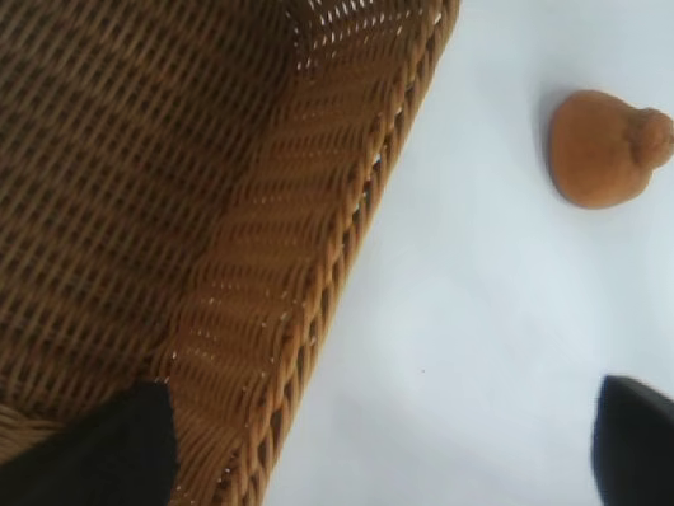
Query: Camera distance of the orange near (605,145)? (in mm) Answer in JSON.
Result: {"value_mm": 439}
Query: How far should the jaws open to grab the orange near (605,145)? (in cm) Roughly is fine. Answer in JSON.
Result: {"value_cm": 8}
